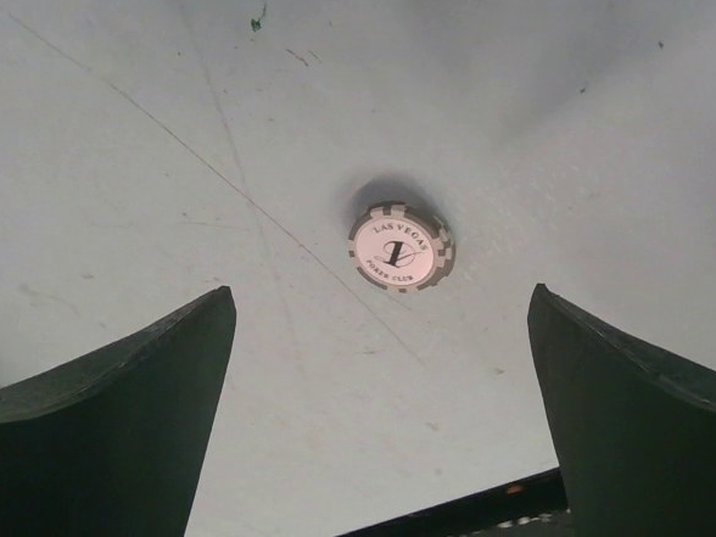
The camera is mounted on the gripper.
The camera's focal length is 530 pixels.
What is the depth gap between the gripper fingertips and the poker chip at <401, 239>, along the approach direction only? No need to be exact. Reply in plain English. Only counting the approach direction, the poker chip at <401, 239> is forward of the fingertip plane by 5 centimeters.
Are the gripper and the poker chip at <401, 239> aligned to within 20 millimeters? no
